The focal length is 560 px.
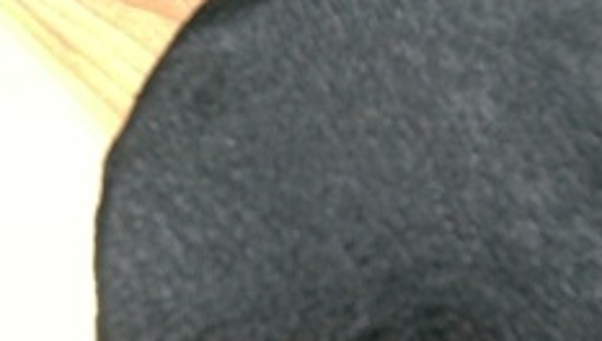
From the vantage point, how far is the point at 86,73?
0.275 meters

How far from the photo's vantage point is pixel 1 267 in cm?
24.0

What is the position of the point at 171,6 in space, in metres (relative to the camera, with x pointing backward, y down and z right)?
(-0.289, -0.079, -0.061)

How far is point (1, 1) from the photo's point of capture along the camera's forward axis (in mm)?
293

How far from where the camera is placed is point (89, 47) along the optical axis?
0.921ft

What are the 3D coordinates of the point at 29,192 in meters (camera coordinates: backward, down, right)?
(-0.253, 0.010, -0.113)

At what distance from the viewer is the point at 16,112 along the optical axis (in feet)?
0.882

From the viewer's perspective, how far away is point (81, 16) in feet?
0.944

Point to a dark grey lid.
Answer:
(523, 233)

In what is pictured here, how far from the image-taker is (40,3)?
29.1 cm

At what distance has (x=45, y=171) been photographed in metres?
0.256
